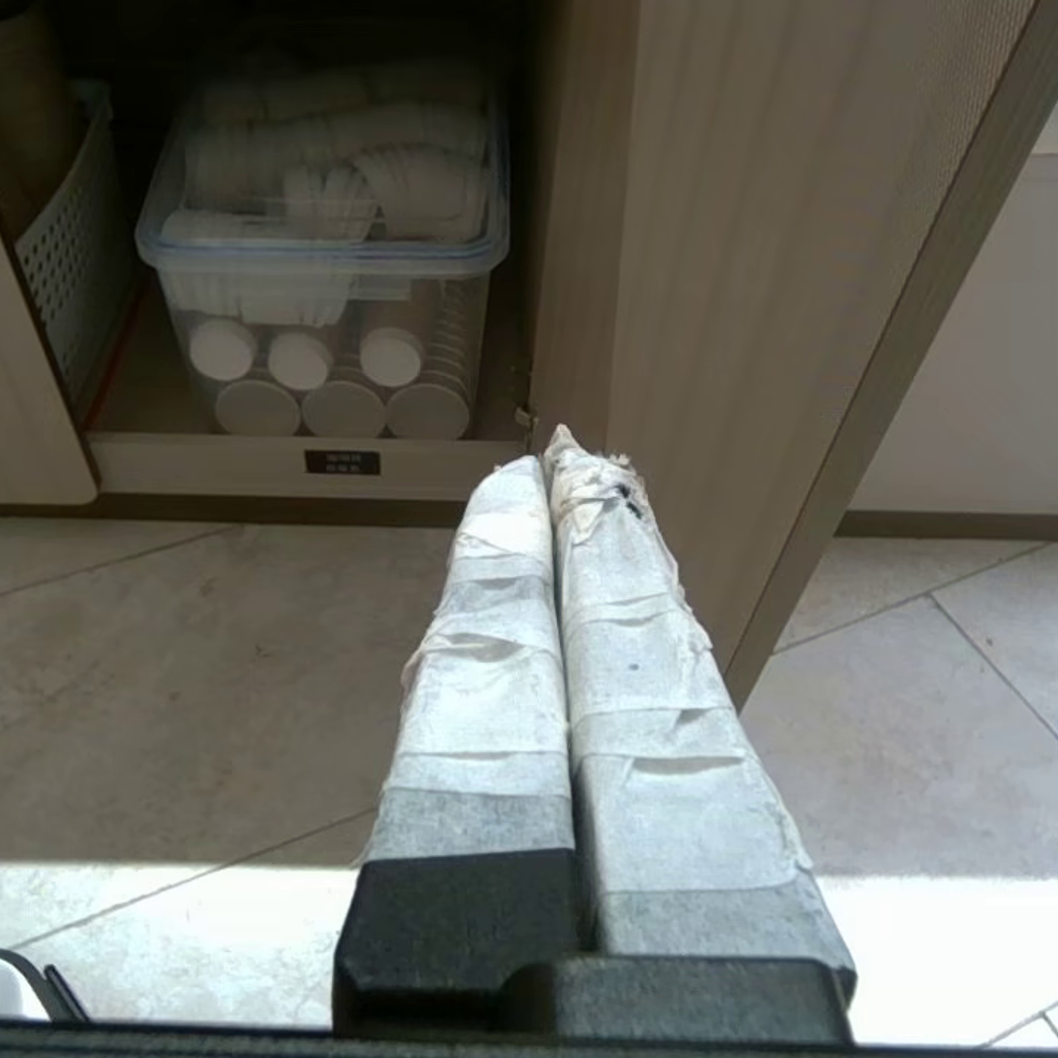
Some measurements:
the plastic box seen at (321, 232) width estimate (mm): 300
